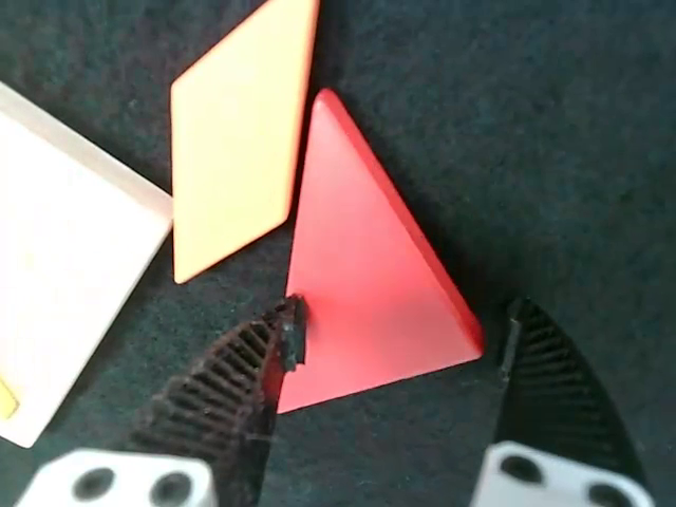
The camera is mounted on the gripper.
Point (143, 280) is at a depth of 12.9 cm.
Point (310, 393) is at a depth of 13.9 cm.
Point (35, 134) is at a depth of 10.8 cm.
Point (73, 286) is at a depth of 12.9 cm.
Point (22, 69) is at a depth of 10.1 cm.
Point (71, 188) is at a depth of 11.4 cm.
